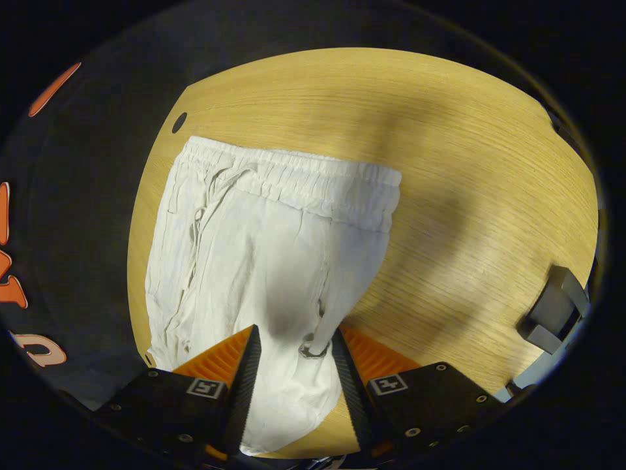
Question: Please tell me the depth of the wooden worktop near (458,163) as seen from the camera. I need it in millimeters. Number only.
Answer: 103

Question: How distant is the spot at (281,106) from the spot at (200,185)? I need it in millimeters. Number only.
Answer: 133

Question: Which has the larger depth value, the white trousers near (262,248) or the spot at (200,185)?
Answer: spot at (200,185)

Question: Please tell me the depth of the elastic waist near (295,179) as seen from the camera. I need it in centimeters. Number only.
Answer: 14.8

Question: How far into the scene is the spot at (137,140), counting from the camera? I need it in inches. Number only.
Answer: 12.7

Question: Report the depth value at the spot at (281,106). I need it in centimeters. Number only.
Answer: 17.4

